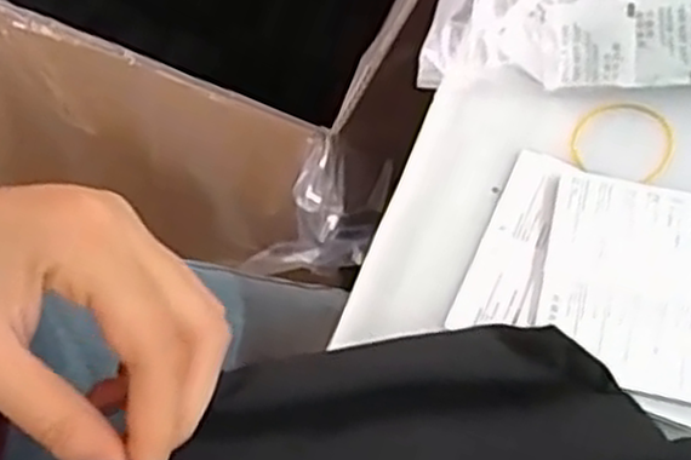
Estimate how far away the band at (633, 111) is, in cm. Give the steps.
Edge pixels: (567, 142), (674, 142)
Real size ≈ 5.2 cm
Size in pixels = 674 - 567 = 107 px
Focal length ≈ 900 px
Depth = focal length * real size / size in pixels = 900 * 5.2 / 107 = 43.7 cm
